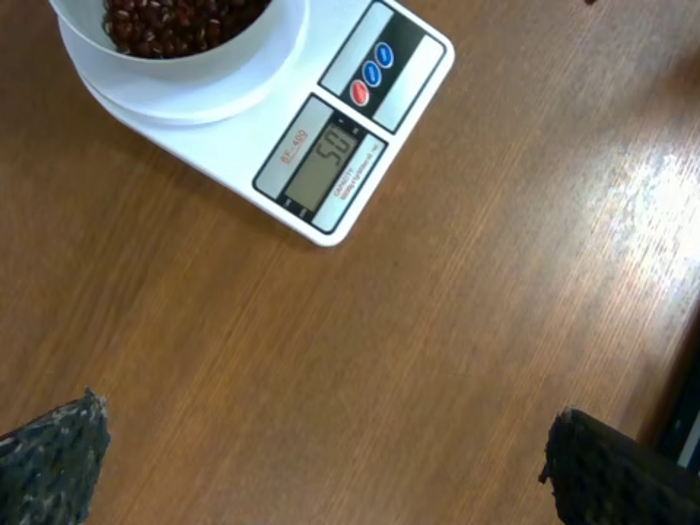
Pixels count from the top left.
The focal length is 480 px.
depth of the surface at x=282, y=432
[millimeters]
Depth: 278 mm.

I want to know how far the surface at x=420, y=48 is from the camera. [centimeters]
The depth is 29.3 cm.

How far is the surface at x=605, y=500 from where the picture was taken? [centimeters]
I'd estimate 8.2 cm.

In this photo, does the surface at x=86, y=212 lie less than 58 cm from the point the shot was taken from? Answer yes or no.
Yes.

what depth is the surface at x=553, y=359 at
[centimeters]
Maybe 29.3 cm.

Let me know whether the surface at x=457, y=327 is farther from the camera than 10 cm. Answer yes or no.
Yes.

